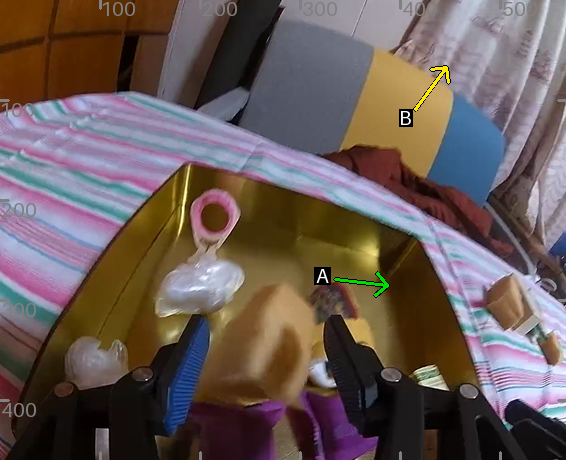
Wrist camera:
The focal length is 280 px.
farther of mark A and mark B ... Mark B
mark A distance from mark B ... 48.1 in
